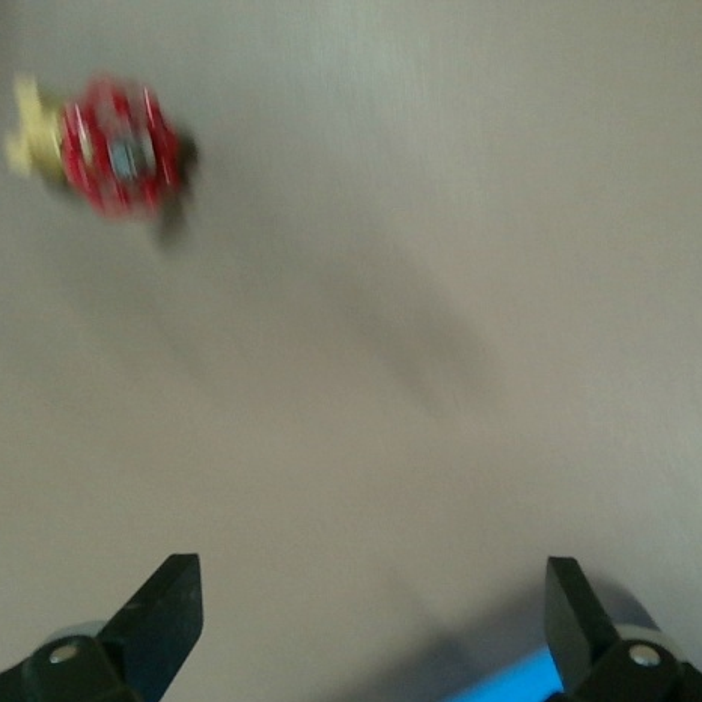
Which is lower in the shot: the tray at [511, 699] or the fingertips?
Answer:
the tray at [511, 699]
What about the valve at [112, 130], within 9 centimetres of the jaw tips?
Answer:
nope
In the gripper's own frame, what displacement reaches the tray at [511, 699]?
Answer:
5.1 centimetres right, 7.7 centimetres down, 6.3 centimetres forward
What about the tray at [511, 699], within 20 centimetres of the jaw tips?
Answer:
yep
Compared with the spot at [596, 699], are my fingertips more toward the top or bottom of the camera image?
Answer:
top
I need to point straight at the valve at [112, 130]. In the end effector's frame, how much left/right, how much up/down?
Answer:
10.6 centimetres left, 14.9 centimetres up
